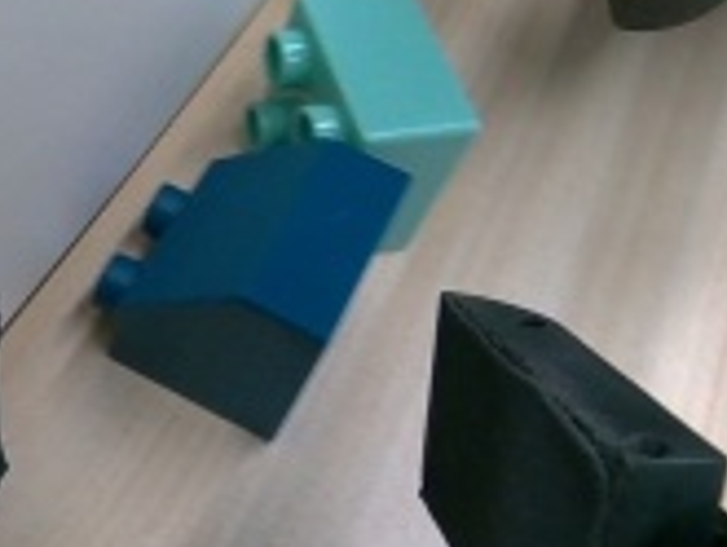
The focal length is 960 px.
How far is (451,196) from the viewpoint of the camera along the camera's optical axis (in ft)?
0.598

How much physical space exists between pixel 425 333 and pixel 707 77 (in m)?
0.096

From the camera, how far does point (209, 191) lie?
0.141 meters

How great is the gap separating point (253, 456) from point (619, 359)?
6.6 centimetres

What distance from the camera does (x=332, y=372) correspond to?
0.154m

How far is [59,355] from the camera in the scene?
14.1 cm

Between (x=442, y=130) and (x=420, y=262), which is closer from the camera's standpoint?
(x=442, y=130)

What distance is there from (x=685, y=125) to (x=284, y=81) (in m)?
0.095

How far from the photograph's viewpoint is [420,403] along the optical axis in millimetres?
156

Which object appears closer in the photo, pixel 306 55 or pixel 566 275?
pixel 306 55

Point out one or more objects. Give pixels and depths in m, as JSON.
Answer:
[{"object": "dark blue sloped brick", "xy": [262, 266], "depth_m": 0.123}, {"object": "teal brick", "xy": [385, 94], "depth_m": 0.146}]

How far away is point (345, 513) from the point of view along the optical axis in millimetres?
142

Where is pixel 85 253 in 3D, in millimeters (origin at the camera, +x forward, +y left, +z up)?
(152, 45, 3)

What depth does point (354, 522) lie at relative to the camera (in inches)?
5.57

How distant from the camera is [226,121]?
0.176 meters

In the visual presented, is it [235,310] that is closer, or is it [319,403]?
[235,310]

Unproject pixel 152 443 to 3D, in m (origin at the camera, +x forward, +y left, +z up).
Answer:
(0.138, 0.031, -0.025)
